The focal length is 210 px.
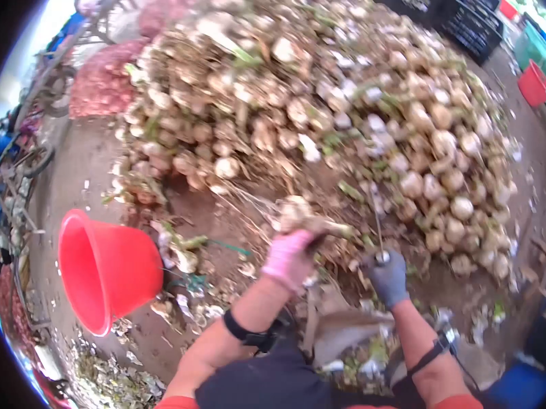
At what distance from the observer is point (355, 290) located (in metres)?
0.429

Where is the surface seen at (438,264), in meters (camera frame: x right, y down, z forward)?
(0.425, 0.161, 0.400)

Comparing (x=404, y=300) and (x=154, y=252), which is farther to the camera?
(x=154, y=252)

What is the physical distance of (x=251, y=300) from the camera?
27.4cm

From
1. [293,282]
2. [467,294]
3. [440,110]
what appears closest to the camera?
[293,282]

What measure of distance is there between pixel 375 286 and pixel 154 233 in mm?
592

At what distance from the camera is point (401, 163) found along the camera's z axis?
0.420 m

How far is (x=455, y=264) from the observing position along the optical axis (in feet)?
1.201

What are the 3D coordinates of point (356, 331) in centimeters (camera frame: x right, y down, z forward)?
(19.2, 30.7, 40.6)

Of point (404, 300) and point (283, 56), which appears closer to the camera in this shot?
point (404, 300)

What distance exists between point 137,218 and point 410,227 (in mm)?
811

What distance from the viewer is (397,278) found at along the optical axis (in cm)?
30.9

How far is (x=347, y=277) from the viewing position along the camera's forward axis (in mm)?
437

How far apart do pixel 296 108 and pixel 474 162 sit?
434mm

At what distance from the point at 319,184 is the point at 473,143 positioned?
1.278ft

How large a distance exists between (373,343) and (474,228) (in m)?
0.364

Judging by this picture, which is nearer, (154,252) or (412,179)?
(412,179)

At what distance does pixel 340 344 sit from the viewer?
40.7 cm

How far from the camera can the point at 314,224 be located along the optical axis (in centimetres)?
30.1

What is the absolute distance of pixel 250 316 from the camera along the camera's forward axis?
0.265m

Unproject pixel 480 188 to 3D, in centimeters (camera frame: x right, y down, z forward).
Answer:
(49.8, -3.8, 31.8)

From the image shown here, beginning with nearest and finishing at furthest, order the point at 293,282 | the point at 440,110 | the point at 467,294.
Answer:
1. the point at 293,282
2. the point at 440,110
3. the point at 467,294

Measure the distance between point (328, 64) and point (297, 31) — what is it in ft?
0.502
